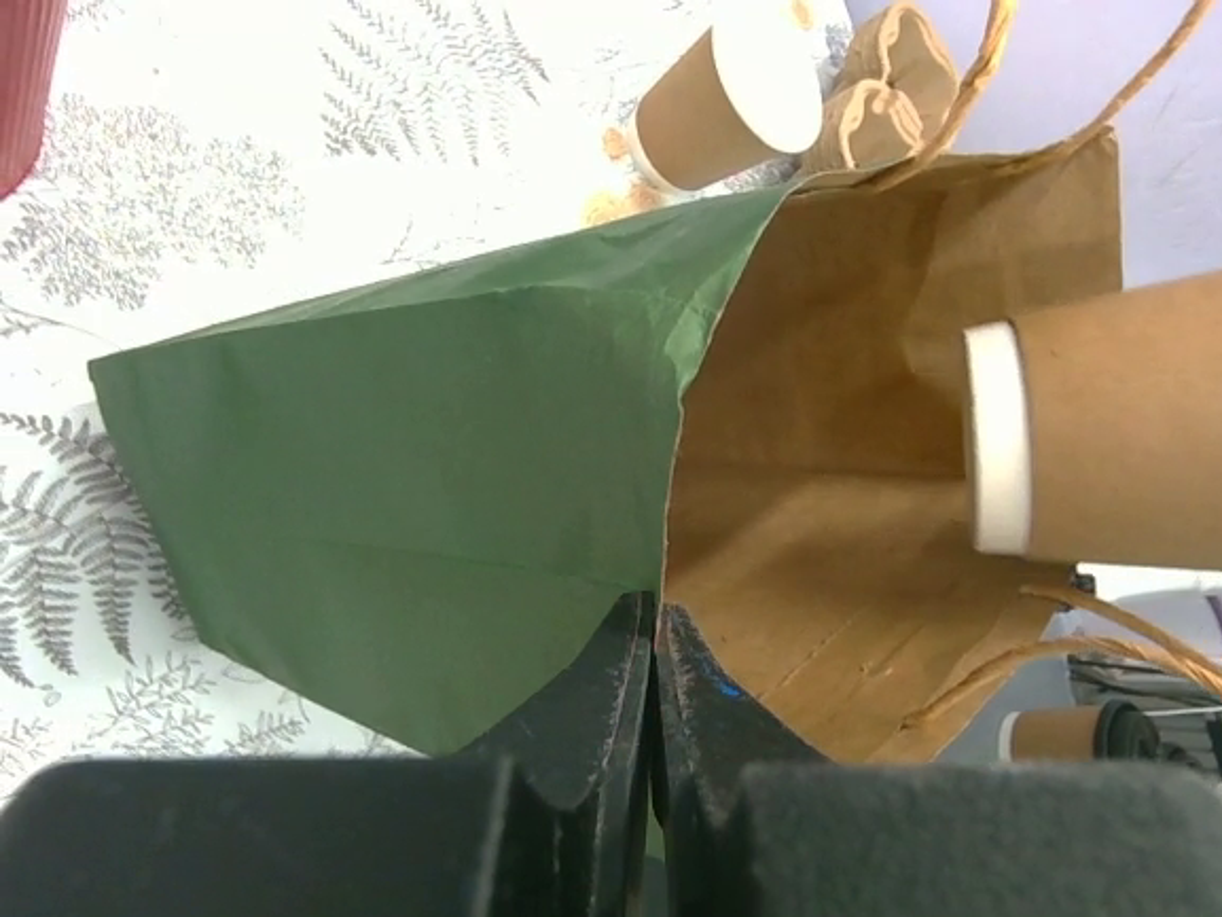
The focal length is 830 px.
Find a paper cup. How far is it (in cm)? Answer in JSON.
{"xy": [735, 104], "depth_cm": 44.1}
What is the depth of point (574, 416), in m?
0.14
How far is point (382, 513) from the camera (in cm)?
18.8
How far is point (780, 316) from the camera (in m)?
0.23
